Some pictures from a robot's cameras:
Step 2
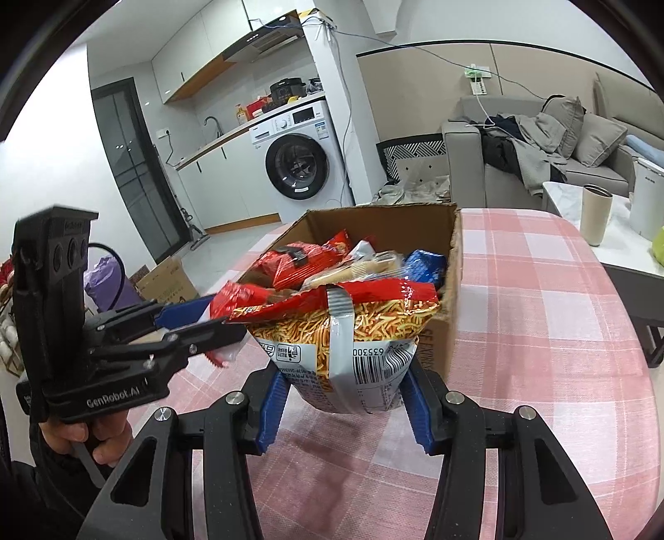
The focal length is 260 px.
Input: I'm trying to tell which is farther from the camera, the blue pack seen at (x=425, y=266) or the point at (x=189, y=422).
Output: That's the blue pack seen at (x=425, y=266).
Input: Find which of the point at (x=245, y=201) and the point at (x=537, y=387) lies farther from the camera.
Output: Looks like the point at (x=245, y=201).
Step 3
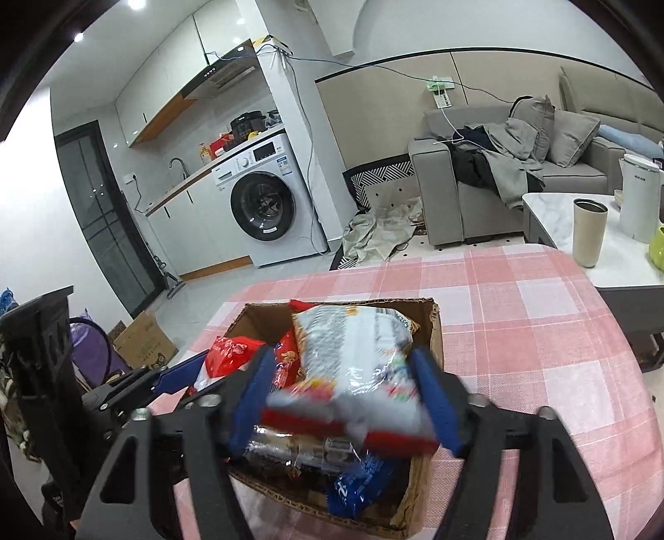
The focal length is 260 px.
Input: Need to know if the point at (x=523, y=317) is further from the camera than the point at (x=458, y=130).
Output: No.
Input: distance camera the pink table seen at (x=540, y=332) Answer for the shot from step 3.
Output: 265 millimeters from the camera.
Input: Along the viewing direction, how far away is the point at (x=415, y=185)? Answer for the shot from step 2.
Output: About 2184 millimeters.
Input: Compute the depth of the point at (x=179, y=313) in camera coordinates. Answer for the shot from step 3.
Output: 2144 millimeters, roughly.
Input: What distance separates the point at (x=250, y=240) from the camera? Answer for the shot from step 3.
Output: Maybe 2066 millimeters.
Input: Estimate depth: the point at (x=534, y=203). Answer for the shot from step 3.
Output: It's about 767 millimeters away.
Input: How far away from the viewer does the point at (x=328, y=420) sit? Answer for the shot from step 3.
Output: Approximately 111 millimeters.
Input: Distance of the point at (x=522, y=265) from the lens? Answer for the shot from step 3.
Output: It's 384 millimeters away.
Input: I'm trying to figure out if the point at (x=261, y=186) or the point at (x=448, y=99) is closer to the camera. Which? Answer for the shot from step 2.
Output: The point at (x=448, y=99) is the nearer one.
